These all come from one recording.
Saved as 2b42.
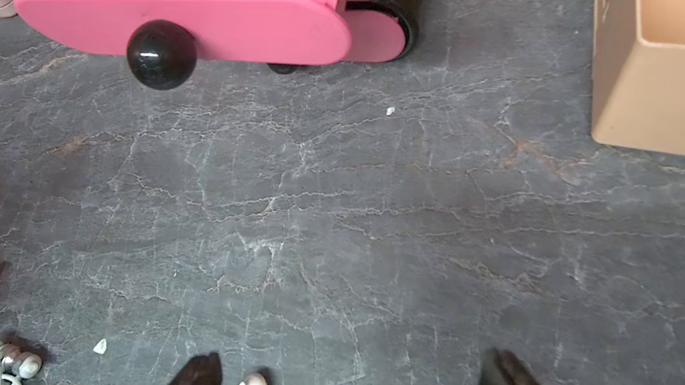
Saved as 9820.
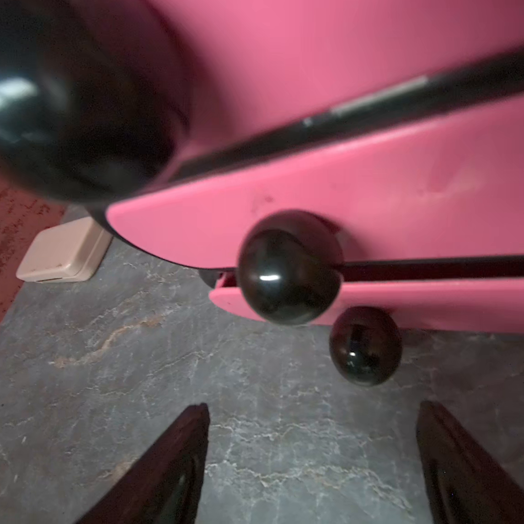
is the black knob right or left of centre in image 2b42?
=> left
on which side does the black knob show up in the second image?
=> right
